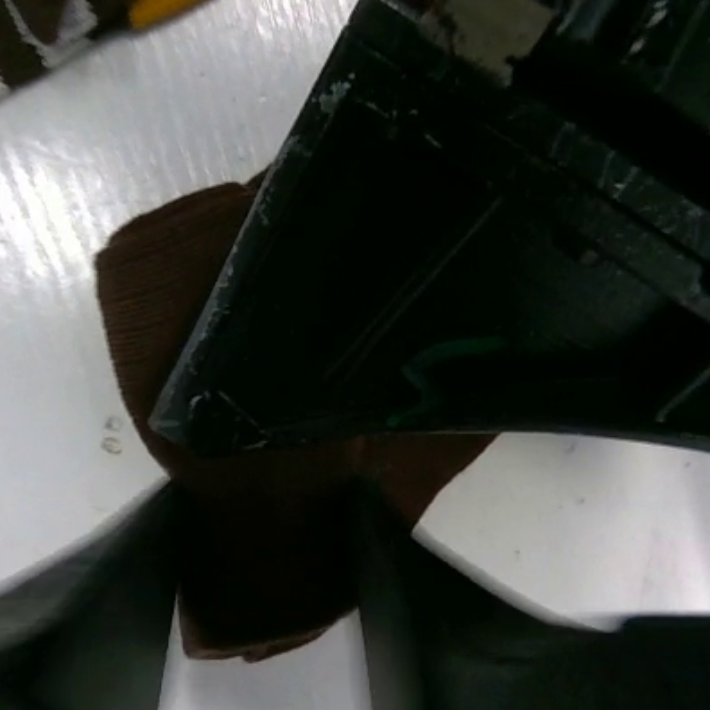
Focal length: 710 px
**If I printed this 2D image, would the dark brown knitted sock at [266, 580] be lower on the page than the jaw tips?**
yes

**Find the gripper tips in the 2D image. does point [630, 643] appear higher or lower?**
lower

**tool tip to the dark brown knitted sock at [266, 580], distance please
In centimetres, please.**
1.8 cm

